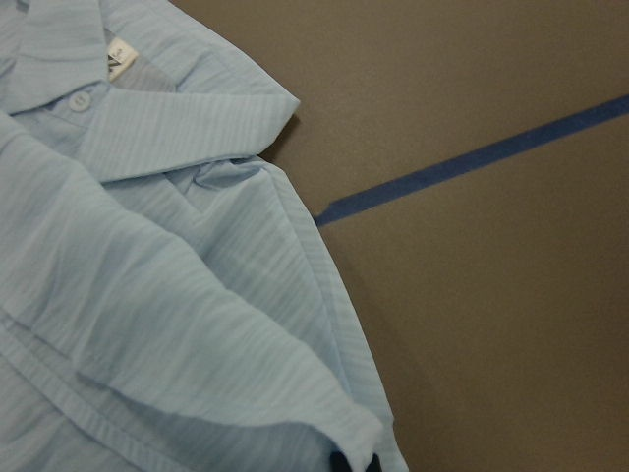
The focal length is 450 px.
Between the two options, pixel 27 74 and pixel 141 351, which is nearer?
pixel 141 351

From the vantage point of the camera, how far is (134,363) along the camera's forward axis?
0.174 metres

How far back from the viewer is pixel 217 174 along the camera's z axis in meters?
0.219

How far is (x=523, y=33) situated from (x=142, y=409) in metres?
0.266

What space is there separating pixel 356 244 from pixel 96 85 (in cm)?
17.7

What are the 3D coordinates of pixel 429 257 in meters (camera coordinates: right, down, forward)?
(0.049, 0.010, 0.196)

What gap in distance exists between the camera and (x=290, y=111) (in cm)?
23.1

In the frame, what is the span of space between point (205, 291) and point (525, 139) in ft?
0.545

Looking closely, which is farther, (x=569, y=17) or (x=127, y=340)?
(x=569, y=17)

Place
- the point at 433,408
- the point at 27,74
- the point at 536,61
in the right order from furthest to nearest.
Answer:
the point at 27,74 > the point at 536,61 > the point at 433,408

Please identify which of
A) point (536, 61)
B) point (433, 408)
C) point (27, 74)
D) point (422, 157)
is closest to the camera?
point (433, 408)

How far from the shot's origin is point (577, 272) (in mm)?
189

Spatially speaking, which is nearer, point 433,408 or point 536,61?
point 433,408

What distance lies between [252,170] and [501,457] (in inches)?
6.16

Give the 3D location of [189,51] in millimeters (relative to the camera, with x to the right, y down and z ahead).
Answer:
(-73, -105, 261)

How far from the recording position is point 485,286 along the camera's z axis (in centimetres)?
18.9

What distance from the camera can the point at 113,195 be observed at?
0.221m

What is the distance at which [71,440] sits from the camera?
0.570 ft

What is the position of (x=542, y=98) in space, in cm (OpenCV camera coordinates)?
(11.5, -6.9, 23.1)

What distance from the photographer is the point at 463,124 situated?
0.746 feet

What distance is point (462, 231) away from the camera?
7.91 inches

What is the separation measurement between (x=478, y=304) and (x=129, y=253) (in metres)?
0.142

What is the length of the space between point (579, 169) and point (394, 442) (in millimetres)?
149
